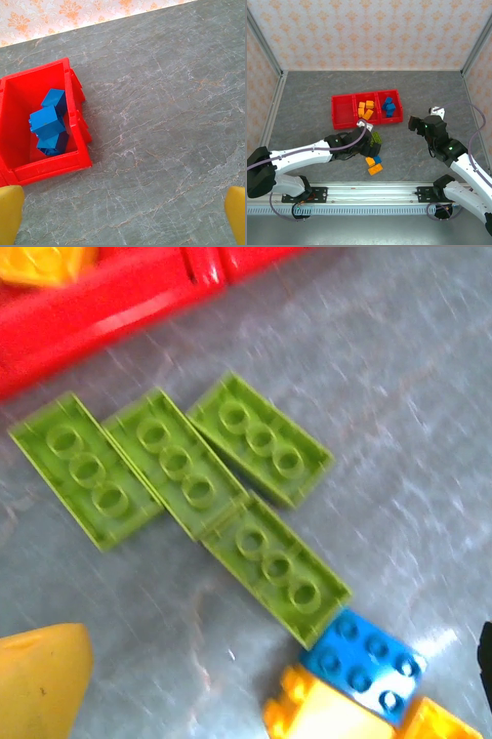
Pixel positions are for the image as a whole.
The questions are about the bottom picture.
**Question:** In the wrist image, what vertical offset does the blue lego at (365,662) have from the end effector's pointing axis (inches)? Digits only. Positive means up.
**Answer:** -2.8

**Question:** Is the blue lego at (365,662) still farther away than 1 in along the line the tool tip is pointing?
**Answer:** yes

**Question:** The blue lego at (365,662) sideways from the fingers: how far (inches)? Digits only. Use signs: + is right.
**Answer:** +1.5

